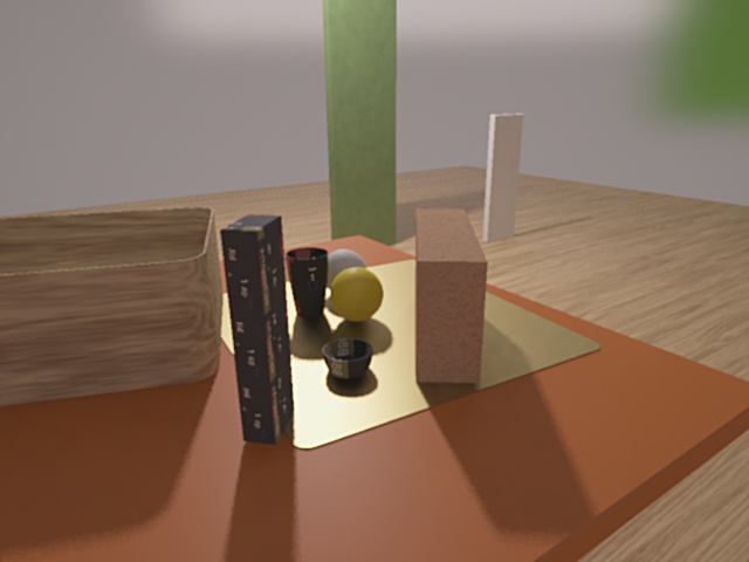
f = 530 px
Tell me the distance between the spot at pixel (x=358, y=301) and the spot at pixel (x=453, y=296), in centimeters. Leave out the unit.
16.3
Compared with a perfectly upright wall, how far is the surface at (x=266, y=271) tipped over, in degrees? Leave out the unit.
1
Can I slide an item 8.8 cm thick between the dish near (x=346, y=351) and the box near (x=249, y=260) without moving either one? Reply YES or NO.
NO
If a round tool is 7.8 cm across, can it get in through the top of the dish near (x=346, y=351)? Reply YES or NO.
NO
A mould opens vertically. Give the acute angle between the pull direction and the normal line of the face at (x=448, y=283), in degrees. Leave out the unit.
90
